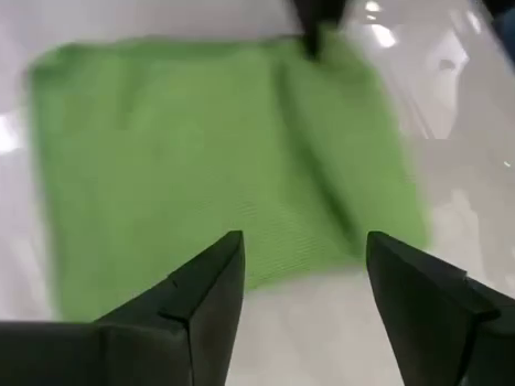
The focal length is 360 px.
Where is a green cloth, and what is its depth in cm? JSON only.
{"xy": [206, 138], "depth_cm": 20.0}
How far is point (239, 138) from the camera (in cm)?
20.7
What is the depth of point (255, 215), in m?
0.198
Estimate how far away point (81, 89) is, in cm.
18.5
